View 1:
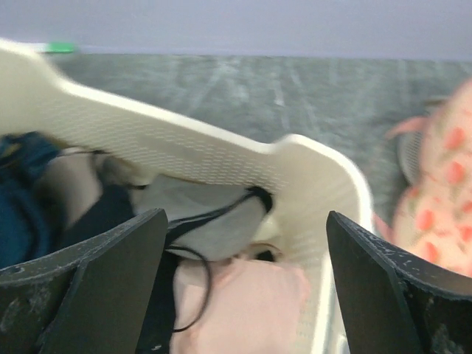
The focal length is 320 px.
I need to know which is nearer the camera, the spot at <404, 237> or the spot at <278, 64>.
spot at <404, 237>

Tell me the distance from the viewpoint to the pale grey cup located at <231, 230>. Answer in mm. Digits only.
317

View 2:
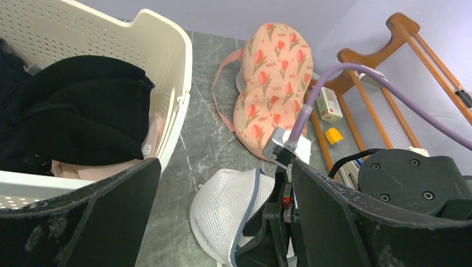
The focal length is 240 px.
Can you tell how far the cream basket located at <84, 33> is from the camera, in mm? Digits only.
355

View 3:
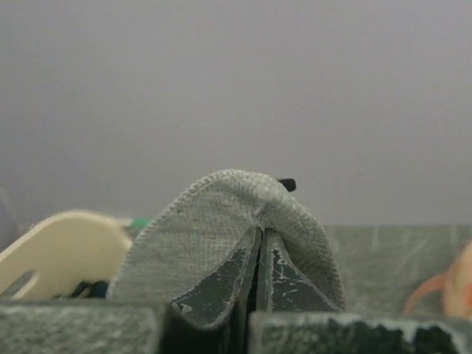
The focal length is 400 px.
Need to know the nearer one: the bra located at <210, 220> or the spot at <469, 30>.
bra located at <210, 220>

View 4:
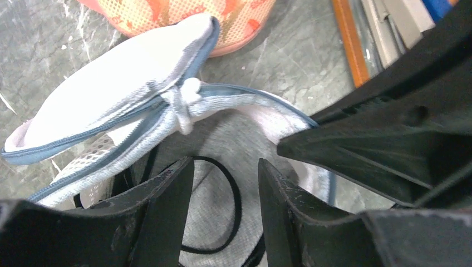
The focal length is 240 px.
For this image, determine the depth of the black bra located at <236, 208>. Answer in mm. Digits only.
177

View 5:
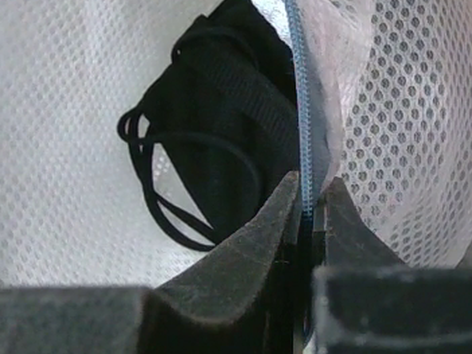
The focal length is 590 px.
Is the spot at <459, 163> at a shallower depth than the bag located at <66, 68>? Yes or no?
yes

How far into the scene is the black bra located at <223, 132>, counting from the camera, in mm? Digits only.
243

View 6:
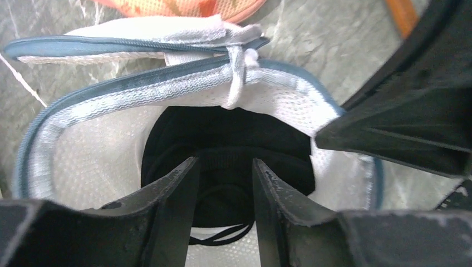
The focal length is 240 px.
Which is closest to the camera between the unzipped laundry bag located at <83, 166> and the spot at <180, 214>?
spot at <180, 214>

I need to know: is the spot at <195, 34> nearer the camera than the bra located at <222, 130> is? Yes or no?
yes

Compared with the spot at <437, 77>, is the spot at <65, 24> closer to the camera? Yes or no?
no

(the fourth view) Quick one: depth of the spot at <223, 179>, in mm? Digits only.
178

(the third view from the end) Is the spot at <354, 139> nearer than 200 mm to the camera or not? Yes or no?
yes

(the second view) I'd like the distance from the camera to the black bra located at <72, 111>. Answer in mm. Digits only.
269

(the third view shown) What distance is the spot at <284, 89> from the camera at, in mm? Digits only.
556

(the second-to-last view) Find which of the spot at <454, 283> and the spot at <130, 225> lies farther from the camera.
spot at <130, 225>

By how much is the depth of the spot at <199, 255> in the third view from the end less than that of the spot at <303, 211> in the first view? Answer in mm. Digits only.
161

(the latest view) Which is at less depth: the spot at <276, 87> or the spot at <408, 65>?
spot at <408, 65>

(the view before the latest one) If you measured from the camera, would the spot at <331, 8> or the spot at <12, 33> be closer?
spot at <331, 8>

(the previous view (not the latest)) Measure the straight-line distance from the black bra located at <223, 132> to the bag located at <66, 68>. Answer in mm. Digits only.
64

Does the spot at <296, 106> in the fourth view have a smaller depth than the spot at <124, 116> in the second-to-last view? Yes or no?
no

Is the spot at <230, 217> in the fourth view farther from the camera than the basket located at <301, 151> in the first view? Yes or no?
no

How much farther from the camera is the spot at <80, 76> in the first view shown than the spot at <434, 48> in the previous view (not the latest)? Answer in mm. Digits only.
315

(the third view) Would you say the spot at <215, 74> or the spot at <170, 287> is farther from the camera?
spot at <215, 74>

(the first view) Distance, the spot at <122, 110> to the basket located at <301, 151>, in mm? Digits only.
163

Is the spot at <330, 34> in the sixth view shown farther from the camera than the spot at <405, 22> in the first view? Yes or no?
no

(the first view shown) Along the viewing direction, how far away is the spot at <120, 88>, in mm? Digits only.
474

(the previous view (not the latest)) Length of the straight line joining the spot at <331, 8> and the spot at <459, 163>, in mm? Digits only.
65

